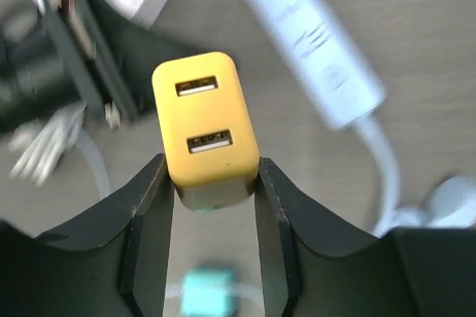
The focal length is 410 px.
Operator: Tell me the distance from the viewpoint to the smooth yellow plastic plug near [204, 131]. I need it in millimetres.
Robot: 113 millimetres
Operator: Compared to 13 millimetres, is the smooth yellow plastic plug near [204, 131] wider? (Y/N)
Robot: Y
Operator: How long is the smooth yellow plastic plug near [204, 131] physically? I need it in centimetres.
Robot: 4.8 centimetres
